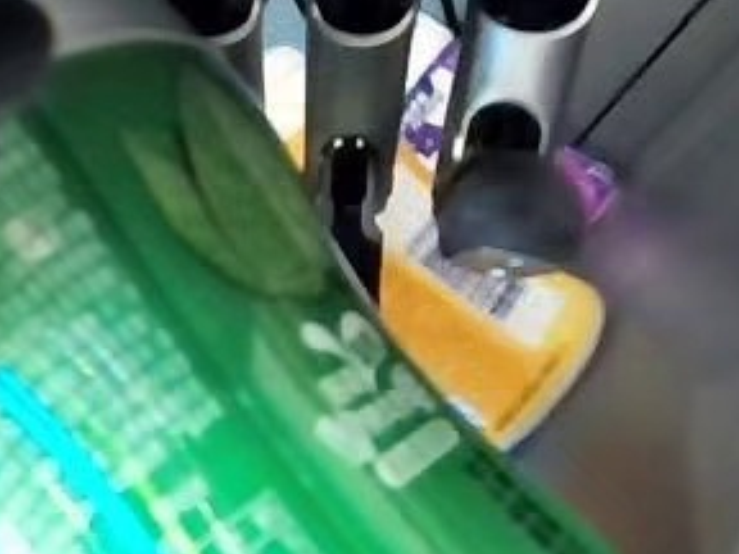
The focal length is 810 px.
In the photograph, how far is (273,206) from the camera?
8.1 centimetres

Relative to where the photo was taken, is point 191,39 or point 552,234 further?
point 552,234

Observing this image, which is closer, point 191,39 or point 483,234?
point 191,39

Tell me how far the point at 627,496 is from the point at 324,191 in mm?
65

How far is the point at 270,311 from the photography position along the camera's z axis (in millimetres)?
75

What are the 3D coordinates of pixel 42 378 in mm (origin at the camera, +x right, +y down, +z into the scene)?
(-31, 9, 73)

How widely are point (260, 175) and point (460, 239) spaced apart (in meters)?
0.041

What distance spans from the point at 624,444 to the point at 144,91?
0.300 ft

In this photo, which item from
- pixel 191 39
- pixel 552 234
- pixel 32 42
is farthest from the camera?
pixel 552 234

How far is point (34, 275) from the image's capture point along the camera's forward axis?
0.242 feet

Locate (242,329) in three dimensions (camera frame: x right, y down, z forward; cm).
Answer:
(-1.2, 0.5, 7.3)

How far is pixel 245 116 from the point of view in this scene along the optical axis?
0.086m

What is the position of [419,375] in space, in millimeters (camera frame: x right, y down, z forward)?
(5, 10, 81)

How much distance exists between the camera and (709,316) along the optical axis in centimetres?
13.7

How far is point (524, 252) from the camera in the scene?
0.114 metres

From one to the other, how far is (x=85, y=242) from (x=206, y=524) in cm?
2.9

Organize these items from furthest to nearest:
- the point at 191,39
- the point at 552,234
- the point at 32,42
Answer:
the point at 552,234, the point at 191,39, the point at 32,42

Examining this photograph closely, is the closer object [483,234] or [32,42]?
[32,42]

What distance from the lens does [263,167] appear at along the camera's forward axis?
83 millimetres

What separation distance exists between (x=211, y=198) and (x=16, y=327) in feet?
0.073

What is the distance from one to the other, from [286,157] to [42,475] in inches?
1.64

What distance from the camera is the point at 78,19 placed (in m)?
0.080

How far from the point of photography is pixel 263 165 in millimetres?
83
